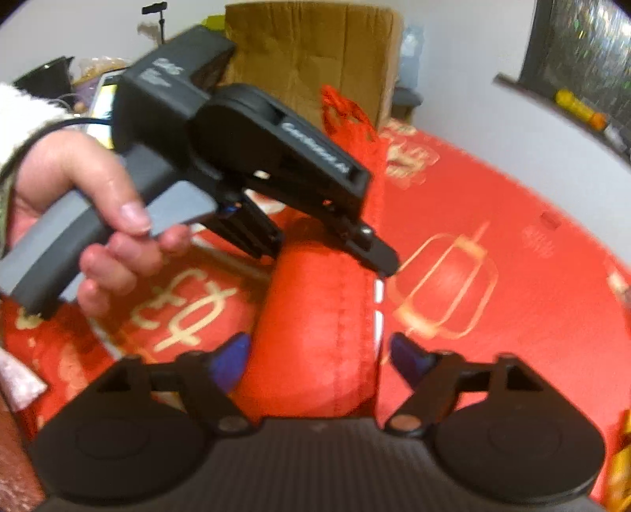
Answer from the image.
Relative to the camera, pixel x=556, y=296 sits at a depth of 25.2 centimeters.
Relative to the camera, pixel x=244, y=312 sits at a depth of 21.2 centimeters.
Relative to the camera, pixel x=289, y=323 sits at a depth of 13.3 centimeters.
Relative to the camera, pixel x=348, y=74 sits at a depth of 35.8 centimeters.
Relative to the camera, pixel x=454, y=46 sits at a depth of 86.1 centimeters.
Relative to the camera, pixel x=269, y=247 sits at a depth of 19.4 centimeters.
